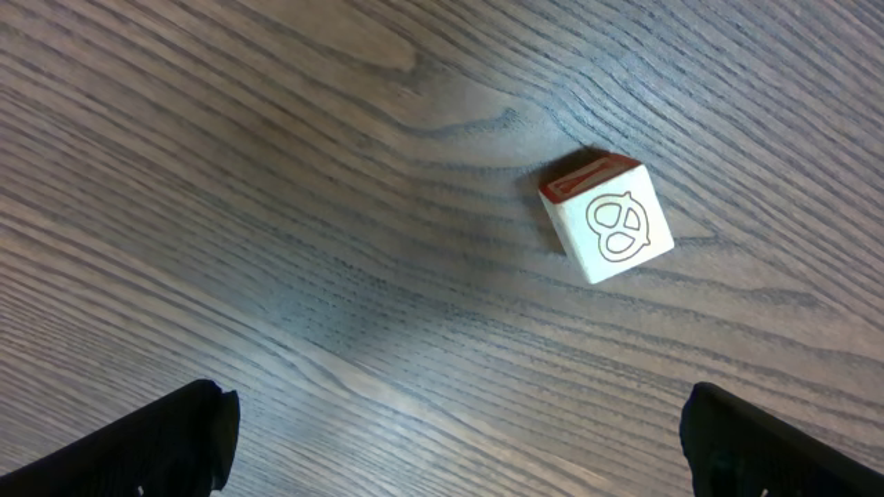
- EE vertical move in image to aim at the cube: up
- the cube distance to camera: 14 cm
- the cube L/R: right
